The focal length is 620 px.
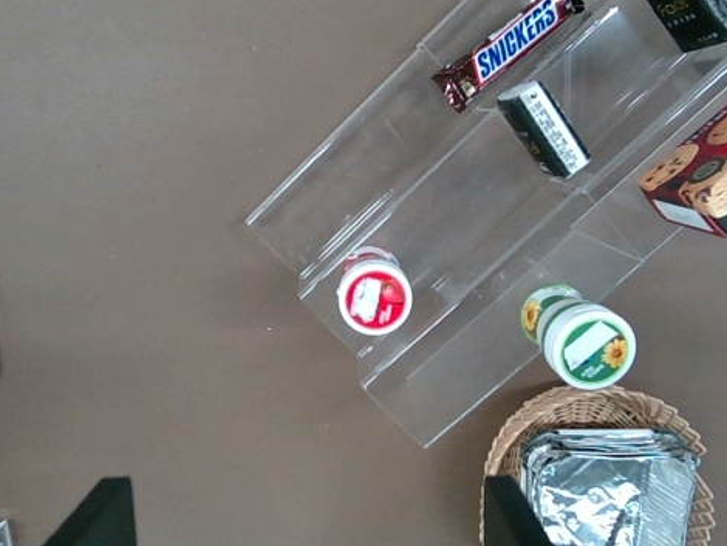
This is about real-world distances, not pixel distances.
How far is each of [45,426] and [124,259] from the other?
201mm

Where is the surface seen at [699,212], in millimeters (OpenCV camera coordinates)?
(198, -36, 368)

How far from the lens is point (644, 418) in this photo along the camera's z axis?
600 millimetres

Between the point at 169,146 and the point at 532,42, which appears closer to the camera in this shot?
the point at 532,42

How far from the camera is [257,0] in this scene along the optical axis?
53.6 centimetres

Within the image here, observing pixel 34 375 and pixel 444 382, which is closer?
pixel 444 382

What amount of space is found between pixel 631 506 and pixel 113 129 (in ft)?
1.934

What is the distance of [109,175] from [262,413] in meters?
0.277

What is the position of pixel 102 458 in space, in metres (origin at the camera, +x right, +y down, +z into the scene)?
(-0.274, 0.195, 0.643)

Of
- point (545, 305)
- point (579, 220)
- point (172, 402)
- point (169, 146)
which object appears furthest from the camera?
point (172, 402)

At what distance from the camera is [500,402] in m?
0.641

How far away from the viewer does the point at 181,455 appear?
639 mm

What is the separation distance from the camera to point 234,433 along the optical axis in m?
0.634

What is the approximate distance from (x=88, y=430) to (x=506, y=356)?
42.8 cm

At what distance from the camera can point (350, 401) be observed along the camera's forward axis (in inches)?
24.72

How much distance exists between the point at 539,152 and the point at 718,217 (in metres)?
0.126

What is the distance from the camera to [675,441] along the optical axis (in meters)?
0.559

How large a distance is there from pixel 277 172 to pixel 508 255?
0.757 ft

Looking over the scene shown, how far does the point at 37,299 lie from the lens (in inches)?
23.44

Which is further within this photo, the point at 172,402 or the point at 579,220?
the point at 172,402

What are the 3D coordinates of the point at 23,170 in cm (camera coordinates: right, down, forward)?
(-31.5, -9.5, 56.6)

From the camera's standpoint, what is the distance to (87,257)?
58.6 cm

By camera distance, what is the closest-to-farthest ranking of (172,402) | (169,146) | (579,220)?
(579,220)
(169,146)
(172,402)
